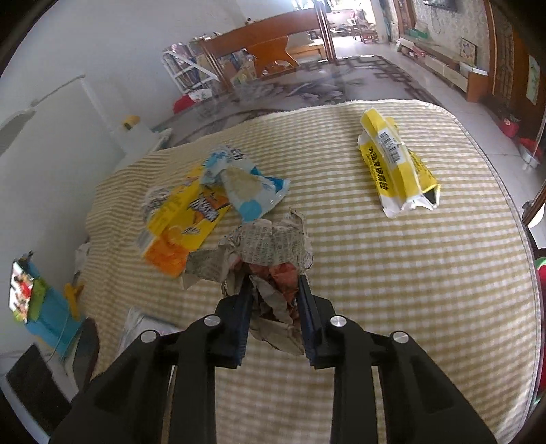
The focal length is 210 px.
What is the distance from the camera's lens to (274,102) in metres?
0.378

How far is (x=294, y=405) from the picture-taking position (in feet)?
0.395

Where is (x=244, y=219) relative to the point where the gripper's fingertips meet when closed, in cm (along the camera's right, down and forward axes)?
(-3.0, -4.6, 7.5)

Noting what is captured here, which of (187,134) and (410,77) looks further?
(187,134)

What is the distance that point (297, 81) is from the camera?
413mm

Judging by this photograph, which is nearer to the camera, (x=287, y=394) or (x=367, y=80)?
(x=287, y=394)

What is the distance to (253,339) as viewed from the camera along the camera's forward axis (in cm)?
16.1

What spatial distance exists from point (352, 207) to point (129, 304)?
314 millimetres

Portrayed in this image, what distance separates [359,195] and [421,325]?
0.442ft

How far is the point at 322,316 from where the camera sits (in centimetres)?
8.3

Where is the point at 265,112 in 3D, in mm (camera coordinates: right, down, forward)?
(-15, -227, 363)

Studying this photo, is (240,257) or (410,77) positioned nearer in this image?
(240,257)

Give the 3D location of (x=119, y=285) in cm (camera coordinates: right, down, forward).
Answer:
(-24.9, 8.9, 26.4)

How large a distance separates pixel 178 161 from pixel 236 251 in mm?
354

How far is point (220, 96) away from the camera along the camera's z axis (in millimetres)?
544

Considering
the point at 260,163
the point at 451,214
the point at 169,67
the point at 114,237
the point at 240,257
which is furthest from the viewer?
the point at 169,67

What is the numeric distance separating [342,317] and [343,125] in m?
0.268

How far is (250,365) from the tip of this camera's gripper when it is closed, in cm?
8.2

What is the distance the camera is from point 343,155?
230mm

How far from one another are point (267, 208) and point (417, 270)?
0.150 m

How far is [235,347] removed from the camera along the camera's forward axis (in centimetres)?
6.7

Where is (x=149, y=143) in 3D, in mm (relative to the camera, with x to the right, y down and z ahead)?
(-325, -226, 449)

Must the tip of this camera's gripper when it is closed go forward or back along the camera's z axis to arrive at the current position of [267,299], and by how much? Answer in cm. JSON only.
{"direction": "back", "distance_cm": 2.8}

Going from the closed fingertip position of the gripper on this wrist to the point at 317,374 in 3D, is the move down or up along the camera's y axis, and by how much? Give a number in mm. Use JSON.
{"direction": "down", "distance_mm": 73}

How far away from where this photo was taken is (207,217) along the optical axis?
8.99 inches

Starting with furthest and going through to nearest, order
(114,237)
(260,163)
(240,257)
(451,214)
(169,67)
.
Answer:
(169,67), (114,237), (260,163), (451,214), (240,257)

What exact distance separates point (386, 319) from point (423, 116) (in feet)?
0.949
